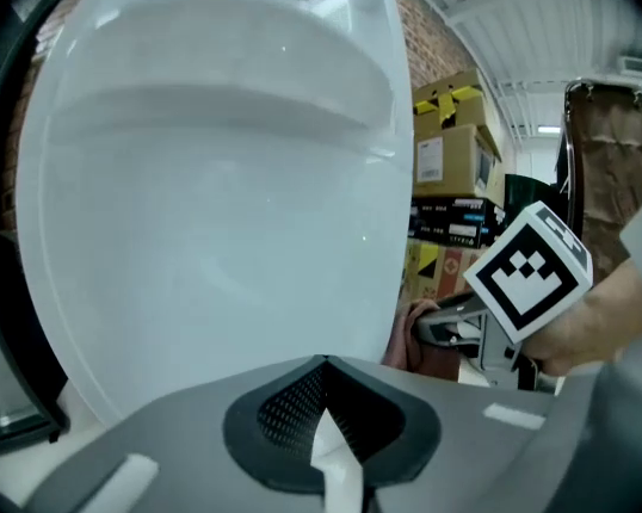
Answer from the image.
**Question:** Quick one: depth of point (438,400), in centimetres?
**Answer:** around 4.9 centimetres

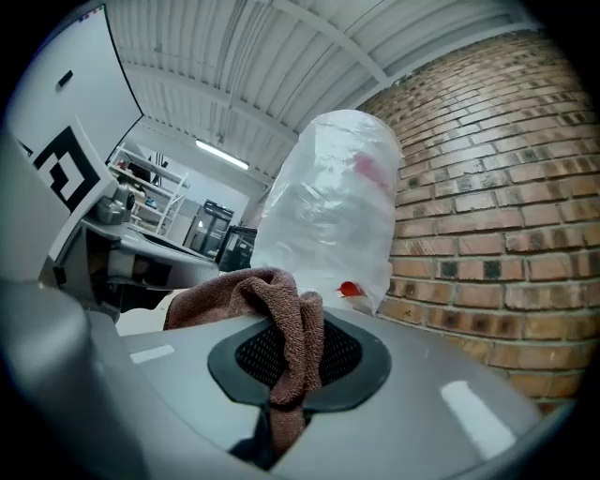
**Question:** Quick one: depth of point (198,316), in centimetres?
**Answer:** around 9.3 centimetres

